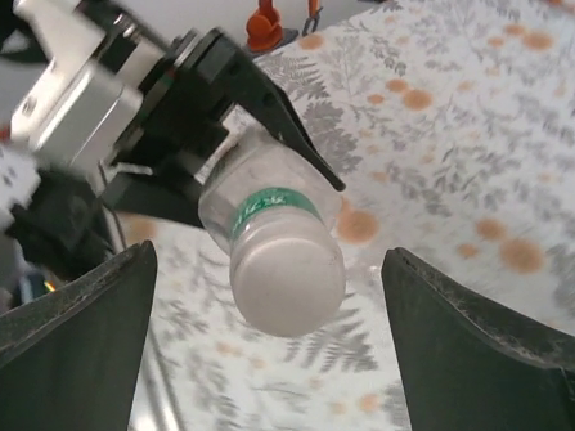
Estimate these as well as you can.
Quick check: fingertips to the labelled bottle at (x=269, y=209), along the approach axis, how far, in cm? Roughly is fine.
4 cm.
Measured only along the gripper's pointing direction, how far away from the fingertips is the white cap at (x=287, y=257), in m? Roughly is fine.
0.01 m.
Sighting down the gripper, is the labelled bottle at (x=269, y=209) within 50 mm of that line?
Yep.
